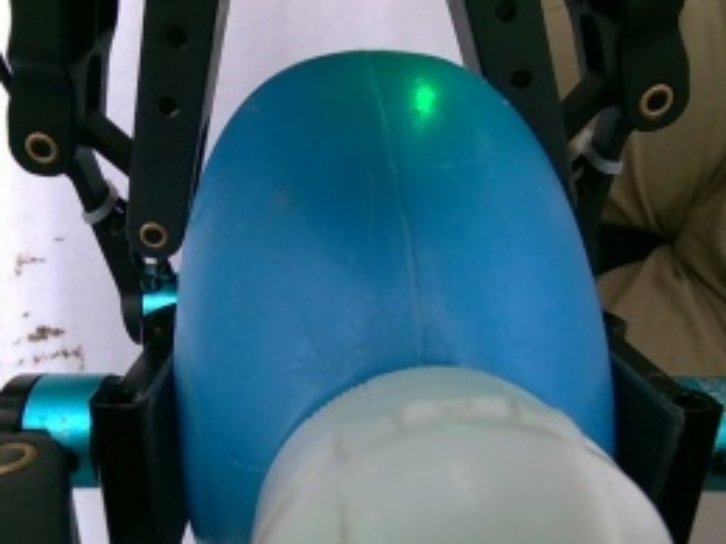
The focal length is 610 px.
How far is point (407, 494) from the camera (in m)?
0.06
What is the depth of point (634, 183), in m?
0.44
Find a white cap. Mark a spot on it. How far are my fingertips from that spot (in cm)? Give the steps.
Where the fingertips would meet: pixel (374, 371), depth ≈ 11.4 cm
White cap: pixel (458, 542), depth ≈ 5.2 cm
Ahead = object depth - fingertip depth = 5.2 - 11.4 = -6.2 cm
Right of the fingertips ≈ 0.2 cm
Down from the fingertips ≈ 1.1 cm
Straight-line distance = √(ahead² + right² + down²) = √((-6.2)² + 0.2² + 1.1²) = 6.3 cm
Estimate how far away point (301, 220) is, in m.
0.07
